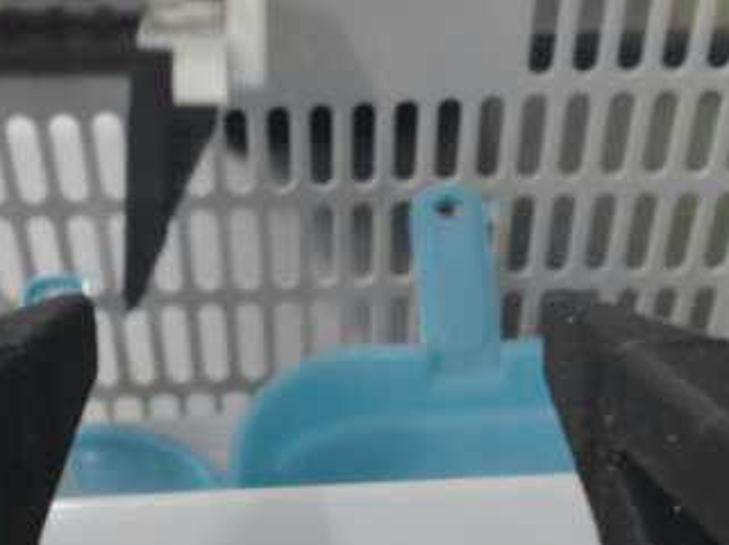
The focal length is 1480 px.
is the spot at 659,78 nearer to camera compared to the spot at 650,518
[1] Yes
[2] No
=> 2
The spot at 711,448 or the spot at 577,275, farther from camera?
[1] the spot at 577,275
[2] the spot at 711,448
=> 1
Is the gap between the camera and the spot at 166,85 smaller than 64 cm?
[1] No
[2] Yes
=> 2
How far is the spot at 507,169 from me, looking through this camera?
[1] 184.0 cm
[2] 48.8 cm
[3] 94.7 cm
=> 2
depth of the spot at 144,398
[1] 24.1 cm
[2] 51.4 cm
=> 2
